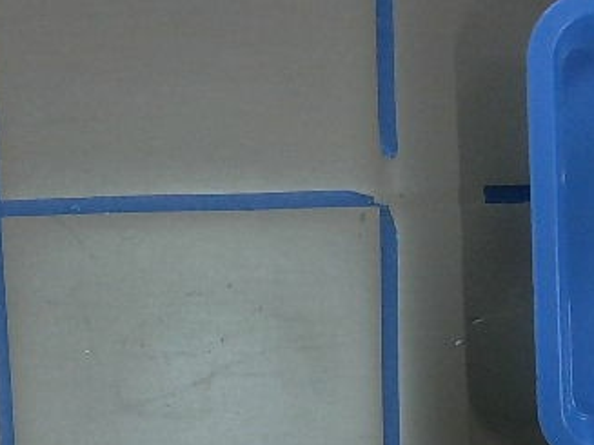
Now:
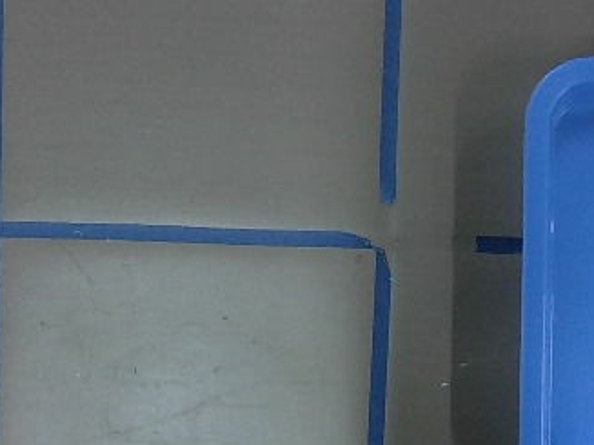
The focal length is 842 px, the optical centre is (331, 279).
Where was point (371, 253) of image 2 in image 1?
[374, 210]
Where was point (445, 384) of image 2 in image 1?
[460, 341]
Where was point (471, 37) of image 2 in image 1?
out of view
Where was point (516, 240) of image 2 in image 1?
[524, 188]
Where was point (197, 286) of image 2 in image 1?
[198, 254]
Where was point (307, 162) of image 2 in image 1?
[303, 120]
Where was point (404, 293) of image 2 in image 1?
[411, 250]
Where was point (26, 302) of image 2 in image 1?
[30, 280]
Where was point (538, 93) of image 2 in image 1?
[538, 29]
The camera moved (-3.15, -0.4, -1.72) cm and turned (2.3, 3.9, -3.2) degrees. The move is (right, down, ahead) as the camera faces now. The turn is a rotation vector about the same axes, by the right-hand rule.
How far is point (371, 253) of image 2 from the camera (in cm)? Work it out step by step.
Match in image 1: (374, 210)
Lens distortion: small
With the camera's turn undone = (374, 210) rotated by (-2.3, -3.9, 3.2) degrees = (319, 245)
Shift in x = 319 - 371 = -52 px
Pixels from centre = 319 - 331 = -12 px
Depth = (focal length * move right - pixels from centre * move ahead) / shift = (842 * (-3.15) - (-12) * (-1.72)) / (-52) = (-2652.3 - 20.64) / (-52) = -2672.94 / (-52) = 51.4 cm
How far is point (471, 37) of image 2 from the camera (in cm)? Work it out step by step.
Match in image 1: out of view, so can't triangulate
Depth ≈ 51.1 cm
